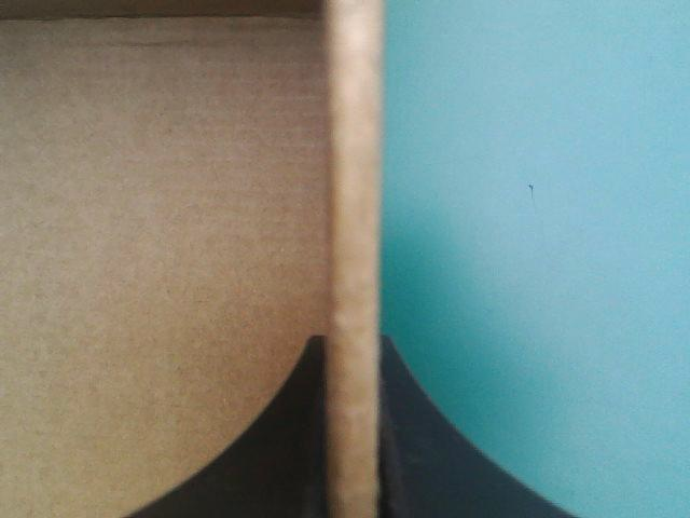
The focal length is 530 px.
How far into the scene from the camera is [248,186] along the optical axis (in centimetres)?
15.8

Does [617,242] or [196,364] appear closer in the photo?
[196,364]

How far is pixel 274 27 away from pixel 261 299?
0.079m

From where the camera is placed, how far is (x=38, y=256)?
0.164 metres

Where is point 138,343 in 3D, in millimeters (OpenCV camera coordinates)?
(-64, 34, 166)

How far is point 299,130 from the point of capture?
0.155m

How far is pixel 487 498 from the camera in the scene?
0.208ft

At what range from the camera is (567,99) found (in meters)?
0.280

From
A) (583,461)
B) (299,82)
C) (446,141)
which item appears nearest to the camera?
(299,82)

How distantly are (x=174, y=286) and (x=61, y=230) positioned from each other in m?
0.038

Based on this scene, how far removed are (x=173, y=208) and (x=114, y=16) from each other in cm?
5.7

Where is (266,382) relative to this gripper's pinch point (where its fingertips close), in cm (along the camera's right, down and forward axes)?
(-2.5, 1.4, 4.3)

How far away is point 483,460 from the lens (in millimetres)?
74

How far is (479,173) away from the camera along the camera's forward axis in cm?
28.5

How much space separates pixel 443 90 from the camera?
298 mm

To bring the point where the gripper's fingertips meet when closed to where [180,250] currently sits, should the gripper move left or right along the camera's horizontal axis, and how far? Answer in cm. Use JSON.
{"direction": "left", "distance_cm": 5.1}

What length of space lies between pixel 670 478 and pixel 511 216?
0.452 feet

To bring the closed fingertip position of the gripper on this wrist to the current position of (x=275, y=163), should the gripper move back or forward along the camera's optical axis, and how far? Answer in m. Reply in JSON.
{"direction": "forward", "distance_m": 0.034}

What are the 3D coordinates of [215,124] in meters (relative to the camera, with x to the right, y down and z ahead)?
(-0.038, -0.032, 0.156)

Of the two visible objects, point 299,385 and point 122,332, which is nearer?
point 299,385

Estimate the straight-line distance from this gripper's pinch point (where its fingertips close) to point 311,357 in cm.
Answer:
2.1

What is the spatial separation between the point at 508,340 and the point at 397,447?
0.677ft

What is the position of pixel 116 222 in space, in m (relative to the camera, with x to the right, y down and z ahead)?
(-0.068, -0.003, 0.161)

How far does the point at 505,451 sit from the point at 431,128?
0.170 meters

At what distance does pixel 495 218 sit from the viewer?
27.9cm

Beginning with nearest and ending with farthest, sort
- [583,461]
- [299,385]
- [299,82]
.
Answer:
[299,385] → [299,82] → [583,461]

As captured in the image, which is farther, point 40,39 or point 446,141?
point 446,141
